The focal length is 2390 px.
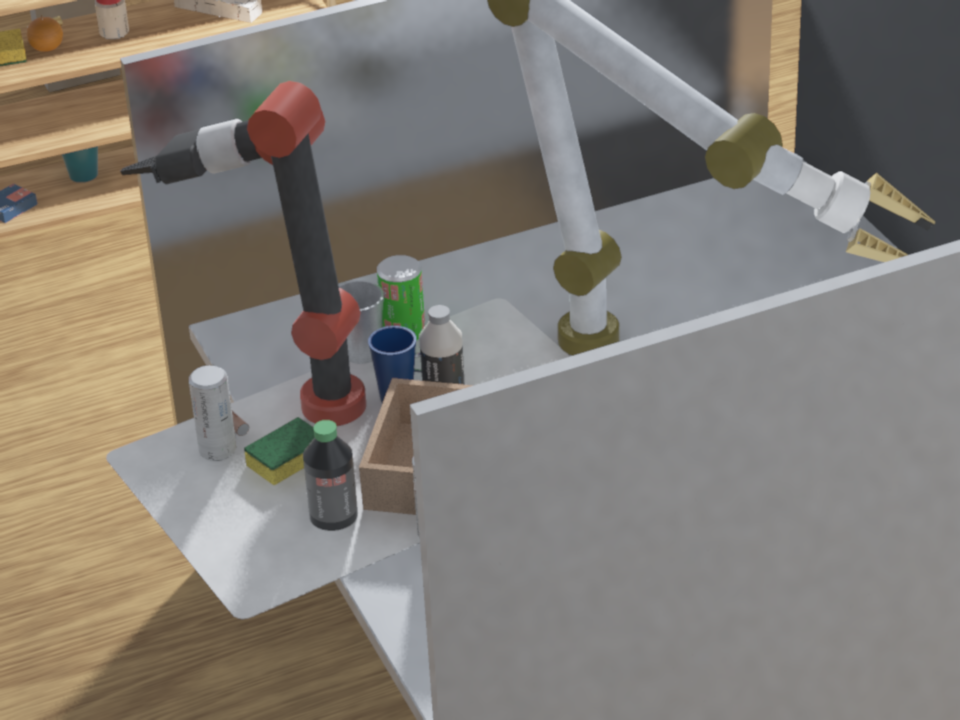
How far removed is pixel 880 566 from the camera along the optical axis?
301.8 cm

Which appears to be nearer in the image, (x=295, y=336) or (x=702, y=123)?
(x=702, y=123)

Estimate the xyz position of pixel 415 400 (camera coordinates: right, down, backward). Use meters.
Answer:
(-0.091, 0.057, -3.378)

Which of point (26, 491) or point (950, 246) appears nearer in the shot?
point (950, 246)

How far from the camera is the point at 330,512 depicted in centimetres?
321.1

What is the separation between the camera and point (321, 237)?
325.5cm

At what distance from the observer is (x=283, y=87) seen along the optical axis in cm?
316.8

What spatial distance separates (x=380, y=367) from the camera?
339.6cm

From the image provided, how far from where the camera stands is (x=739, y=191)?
386.6cm

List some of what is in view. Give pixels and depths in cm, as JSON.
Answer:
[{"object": "cup", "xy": [392, 356], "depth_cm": 337.5}]

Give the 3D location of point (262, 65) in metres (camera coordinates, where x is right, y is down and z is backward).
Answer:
(-0.327, -0.443, -3.591)

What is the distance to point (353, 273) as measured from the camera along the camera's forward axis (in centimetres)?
387.5

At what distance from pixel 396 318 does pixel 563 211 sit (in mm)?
313

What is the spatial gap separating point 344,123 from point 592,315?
52.9 cm

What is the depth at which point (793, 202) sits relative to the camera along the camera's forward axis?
3.834 meters

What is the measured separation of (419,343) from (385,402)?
0.829 feet

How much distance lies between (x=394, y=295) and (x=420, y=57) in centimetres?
42.2

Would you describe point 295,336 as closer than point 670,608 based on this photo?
No
